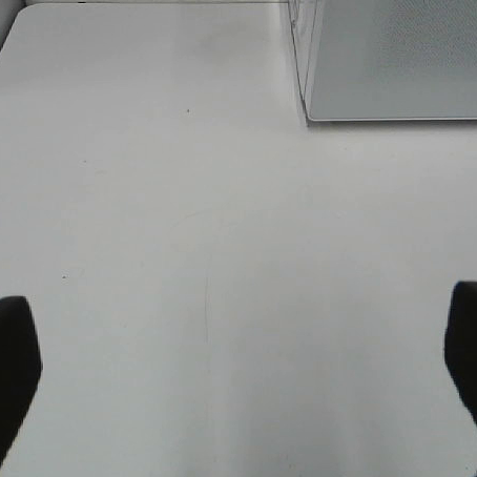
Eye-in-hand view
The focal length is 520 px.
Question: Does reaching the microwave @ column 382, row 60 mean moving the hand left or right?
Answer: right

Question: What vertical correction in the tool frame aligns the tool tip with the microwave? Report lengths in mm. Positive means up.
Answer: +47

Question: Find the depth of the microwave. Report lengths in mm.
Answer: 482

